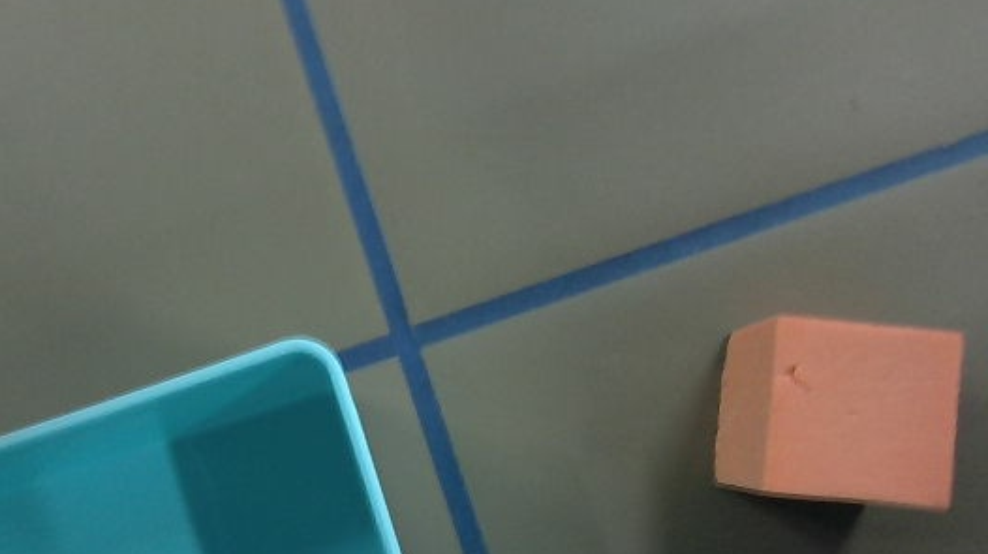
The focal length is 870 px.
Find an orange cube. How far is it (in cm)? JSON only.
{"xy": [840, 412], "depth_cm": 30.2}
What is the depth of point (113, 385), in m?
0.378
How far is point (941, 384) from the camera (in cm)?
29.9
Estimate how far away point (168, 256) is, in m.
0.378
